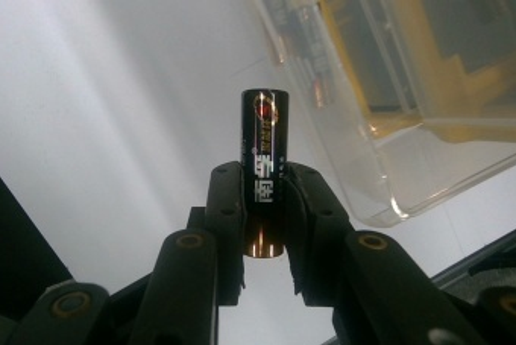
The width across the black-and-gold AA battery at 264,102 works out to 0.5 inches.
